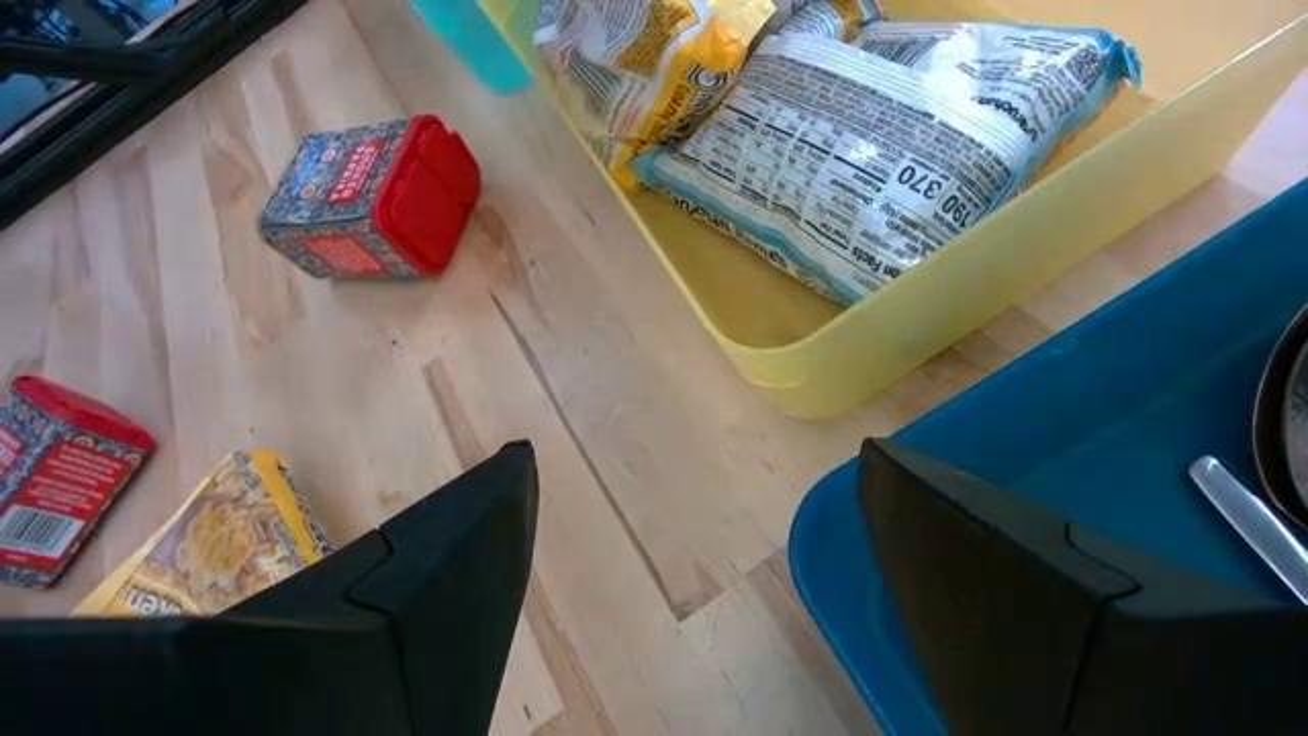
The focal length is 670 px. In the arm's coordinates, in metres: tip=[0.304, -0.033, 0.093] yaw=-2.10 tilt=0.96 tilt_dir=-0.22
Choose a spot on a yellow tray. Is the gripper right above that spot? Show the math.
Yellow tray: at (820, 356)
Going straight down, the gripper lands at: (773, 538)
Error right in the picture ~ 0.015 m
Error up in the picture ~ 0.046 m
Picture right, in the arm's axes = (cos(yaw), sin(yaw)) = (cos(-2.10), sin(-2.10)) = (-0.505, -0.863)
Picture up, in the arm's axes = (-sin(yaw), cos(yaw)) = (0.863, -0.505)
Move = error right * picture right + error up * picture up = 0.015 * (-0.505, -0.863) + 0.046 * (0.863, -0.505) = (0.032, -0.036) m
New position = tip + move = (0.304, -0.033) + (0.032, -0.036) = (0.336, -0.069) m
Distance to move = sqrt(0.032**2 + (-0.036)**2) = 0.048 m
Lined up (within 0.02 m)? 0.048 >= 0.02, so no
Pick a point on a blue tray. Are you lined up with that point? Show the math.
Blue tray: at (1084, 428)
Going straight down, the gripper lands at: (773, 538)
Error right in the picture ~ 0.075 m
Error up in the picture ~ 0.036 m
Picture right, in the arm's axes = (cos(yaw), sin(yaw)) = (cos(-2.10), sin(-2.10)) = (-0.505, -0.863)
Picture up, in the arm's axes = (-sin(yaw), cos(yaw)) = (0.863, -0.505)
Move = error right * picture right + error up * picture up = 0.075 * (-0.505, -0.863) + 0.036 * (0.863, -0.505) = (-0.007, -0.083) m
New position = tip + move = (0.304, -0.033) + (-0.007, -0.083) = (0.297, -0.116) m
Distance to move = sqrt((-0.007)**2 + (-0.083)**2) = 0.083 m
Lined up (within 0.02 m)? 0.083 >= 0.02, so no
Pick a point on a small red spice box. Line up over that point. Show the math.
Small red spice box: at (364, 215)
Going straight down, the gripper lands at: (773, 538)
Error right in the picture ~ -0.163 m
Error up in the picture ~ 0.157 m
Picture right, in the arm's axes = (cos(yaw), sin(yaw)) = (cos(-2.10), sin(-2.10)) = (-0.505, -0.863)
Picture up, in the arm's axes = (-sin(yaw), cos(yaw)) = (0.863, -0.505)
Move = error right * picture right + error up * picture up = -0.163 * (-0.505, -0.863) + 0.157 * (0.863, -0.505) = (0.218, 0.061) m
New position = tip + move = (0.304, -0.033) + (0.218, 0.061) = (0.522, 0.028) m
Distance to move = sqrt(0.218**2 + 0.061**2) = 0.226 m
Already lined up (within 0.02 m)? 0.226 >= 0.02, so no
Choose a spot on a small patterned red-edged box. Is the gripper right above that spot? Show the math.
Small patterned red-edged box: at (74, 448)
Going straight down, the gripper lands at: (773, 538)
Error right in the picture ~ -0.321 m
Error up in the picture ~ 0.080 m
Picture right, in the arm's axes = (cos(yaw), sin(yaw)) = (cos(-2.10), sin(-2.10)) = (-0.505, -0.863)
Picture up, in the arm's axes = (-sin(yaw), cos(yaw)) = (0.863, -0.505)
Move = error right * picture right + error up * picture up = -0.321 * (-0.505, -0.863) + 0.080 * (0.863, -0.505) = (0.231, 0.237) m
New position = tip + move = (0.304, -0.033) + (0.231, 0.237) = (0.535, 0.204) m
Distance to move = sqrt(0.231**2 + 0.237**2) = 0.331 m
Lined up (within 0.02 m)? 0.331 >= 0.02, so no
